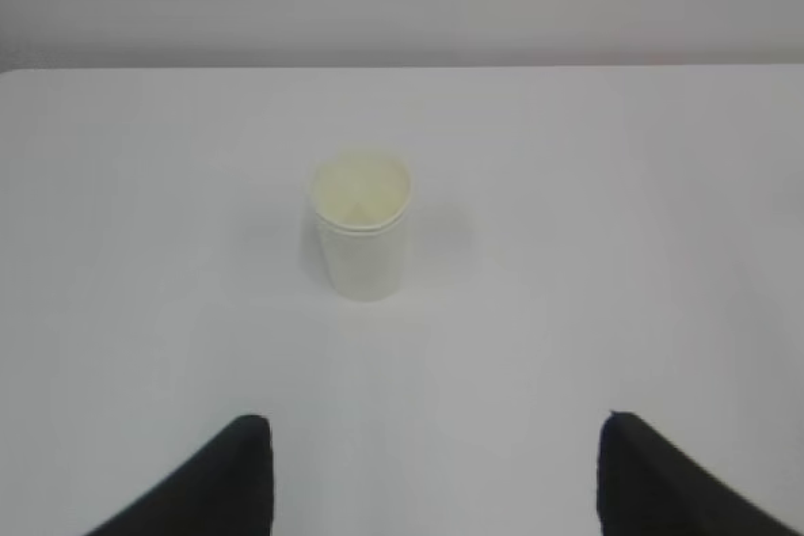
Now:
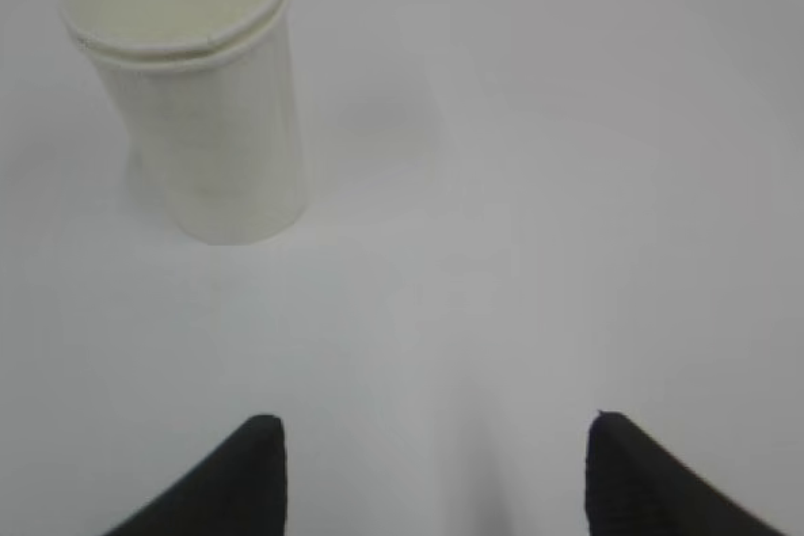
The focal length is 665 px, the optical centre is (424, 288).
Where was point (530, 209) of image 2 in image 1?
[523, 299]
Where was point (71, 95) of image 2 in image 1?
[263, 192]
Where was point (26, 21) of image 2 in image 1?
[228, 130]
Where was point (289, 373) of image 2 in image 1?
[390, 378]
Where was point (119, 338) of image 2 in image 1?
[305, 349]
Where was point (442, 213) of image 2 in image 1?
[474, 296]
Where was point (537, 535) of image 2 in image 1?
[502, 467]
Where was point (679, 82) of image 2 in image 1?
[624, 224]
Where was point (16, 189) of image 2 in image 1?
[241, 254]
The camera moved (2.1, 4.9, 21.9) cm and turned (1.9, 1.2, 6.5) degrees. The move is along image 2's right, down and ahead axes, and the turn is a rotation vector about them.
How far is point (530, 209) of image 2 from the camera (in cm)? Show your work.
In image 1: (523, 299)
Lens distortion: small
Corrected for the turn = (523, 299) rotated by (-1.9, -1.2, -6.5) degrees = (511, 310)
Parallax in y = 310 - 209 = 101 px
Pixels from centre = 310 - 288 = 22 px
Depth = (focal length * move down - pixels from centre * move ahead) / parallax = (665 * 4.9 - 22 * 21.9) / 101 = (3258.5 - 481.8) / 101 = 2776.7 / 101 = 27.5 cm
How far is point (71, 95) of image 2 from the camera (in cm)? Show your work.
In image 1: (263, 192)
Lens distortion: small
Corrected for the turn = (263, 192) rotated by (-1.9, -1.2, -6.5) degrees = (240, 234)
Parallax in x = 240 - 71 = 169 px
Pixels from centre = 240 - 424 = -184 px
Depth = (focal length * move right - pixels from centre * move ahead) / parallax = (665 * 2.1 - (-184) * 21.9) / 169 = (1396.5 - (-4029.6)) / 169 = 5426.1 / 169 = 32.1 cm
